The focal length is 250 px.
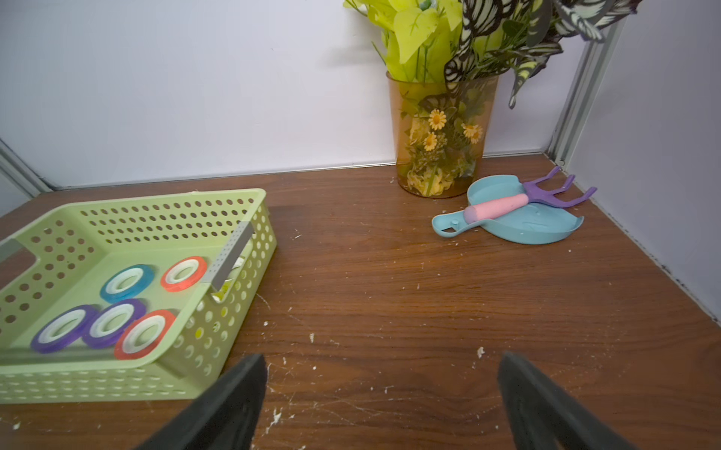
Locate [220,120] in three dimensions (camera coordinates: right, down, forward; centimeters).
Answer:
(-30.3, -19.9, 50.2)

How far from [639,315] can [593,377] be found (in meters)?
0.093

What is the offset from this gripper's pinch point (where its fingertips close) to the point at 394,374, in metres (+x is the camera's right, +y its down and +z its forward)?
(0.015, 0.076, 0.137)

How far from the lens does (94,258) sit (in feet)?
1.230

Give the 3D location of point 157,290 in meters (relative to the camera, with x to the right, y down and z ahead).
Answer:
(-0.287, 0.079, 0.335)

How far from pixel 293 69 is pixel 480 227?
406 millimetres

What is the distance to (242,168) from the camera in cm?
56.2

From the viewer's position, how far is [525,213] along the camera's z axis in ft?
1.202

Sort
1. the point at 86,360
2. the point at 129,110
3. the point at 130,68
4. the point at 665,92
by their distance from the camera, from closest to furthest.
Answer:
the point at 86,360 < the point at 665,92 < the point at 130,68 < the point at 129,110

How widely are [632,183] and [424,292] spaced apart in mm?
377

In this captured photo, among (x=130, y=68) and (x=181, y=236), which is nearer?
(x=181, y=236)

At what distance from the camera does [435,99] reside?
0.334 m

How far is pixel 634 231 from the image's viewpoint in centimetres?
39.4

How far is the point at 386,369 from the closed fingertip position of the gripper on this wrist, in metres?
0.160

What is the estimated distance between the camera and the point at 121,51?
17.29 inches

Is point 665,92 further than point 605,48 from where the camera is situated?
No

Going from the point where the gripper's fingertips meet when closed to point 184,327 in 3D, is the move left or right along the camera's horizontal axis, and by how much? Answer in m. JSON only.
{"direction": "left", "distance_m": 0.149}

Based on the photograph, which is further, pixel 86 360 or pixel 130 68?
pixel 130 68

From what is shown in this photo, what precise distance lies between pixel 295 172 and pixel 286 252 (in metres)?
0.251

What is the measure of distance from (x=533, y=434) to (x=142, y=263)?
1.606ft

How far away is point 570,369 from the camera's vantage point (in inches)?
8.68

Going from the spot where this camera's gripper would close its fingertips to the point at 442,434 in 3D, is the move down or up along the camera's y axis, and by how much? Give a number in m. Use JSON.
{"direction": "down", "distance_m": 0.100}

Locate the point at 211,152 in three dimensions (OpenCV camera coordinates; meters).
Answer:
(-0.347, -0.150, 0.542)

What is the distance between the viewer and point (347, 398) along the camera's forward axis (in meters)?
0.221

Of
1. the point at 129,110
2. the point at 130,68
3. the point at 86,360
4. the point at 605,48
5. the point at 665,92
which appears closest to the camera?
the point at 86,360

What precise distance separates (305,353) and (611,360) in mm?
281

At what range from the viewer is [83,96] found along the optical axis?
48.3 centimetres
